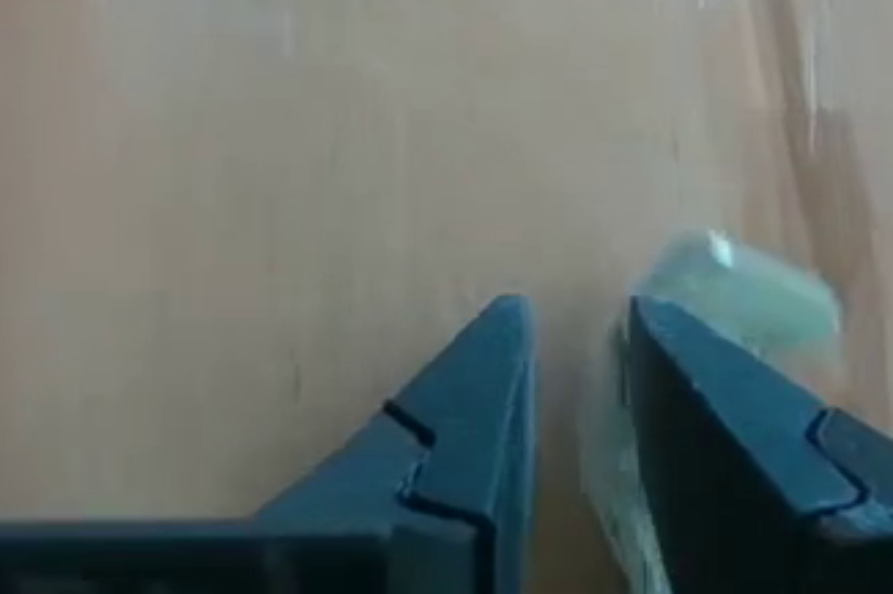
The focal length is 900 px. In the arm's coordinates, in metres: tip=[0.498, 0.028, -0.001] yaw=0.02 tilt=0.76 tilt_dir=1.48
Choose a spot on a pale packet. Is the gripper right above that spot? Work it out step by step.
Pale packet: pixel (727, 302)
Going straight down, the gripper lands at: (587, 360)
Error right in the picture ≈ 0.018 m
Error up in the picture ≈ 0.008 m
Picture right, in the arm's axes = (cos(yaw), sin(yaw)) = (cos(0.02), sin(0.02)) = (1.000, 0.020)
Picture up, in the arm's axes = (-sin(yaw), cos(yaw)) = (-0.020, 1.000)
Move = error right * picture right + error up * picture up = 0.018 * (1.000, 0.020) + 0.008 * (-0.020, 1.000) = (0.018, 0.008) m
New position = tip + move = (0.498, 0.028) + (0.018, 0.008) = (0.516, 0.036) m
Length of the move = sqrt(0.018^2 + 0.008^2) = 0.01970 m
Lined up (within 0.02 m)? 0.01970 < 0.02, so yes
